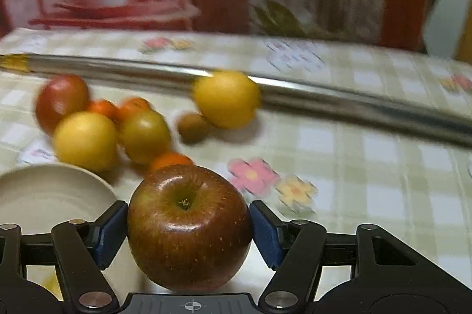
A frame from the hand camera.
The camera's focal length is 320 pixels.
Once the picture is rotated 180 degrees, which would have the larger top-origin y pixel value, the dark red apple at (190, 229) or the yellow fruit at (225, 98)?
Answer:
the yellow fruit
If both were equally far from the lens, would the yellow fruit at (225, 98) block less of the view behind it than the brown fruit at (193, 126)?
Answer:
no
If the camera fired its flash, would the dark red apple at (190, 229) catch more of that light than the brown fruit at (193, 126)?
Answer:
yes
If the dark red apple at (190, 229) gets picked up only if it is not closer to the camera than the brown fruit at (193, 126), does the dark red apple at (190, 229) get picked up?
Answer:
no
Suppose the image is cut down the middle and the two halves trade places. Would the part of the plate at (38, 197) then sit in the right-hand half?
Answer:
yes
